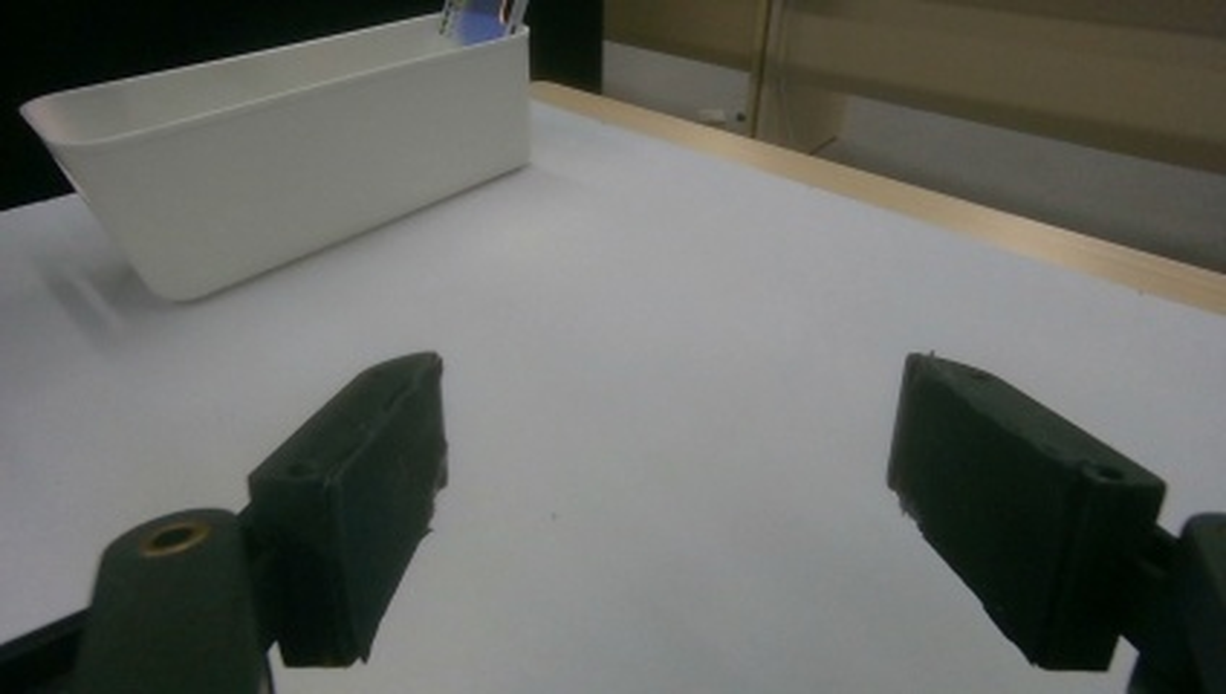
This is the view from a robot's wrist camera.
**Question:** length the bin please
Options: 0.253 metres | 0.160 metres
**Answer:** 0.253 metres

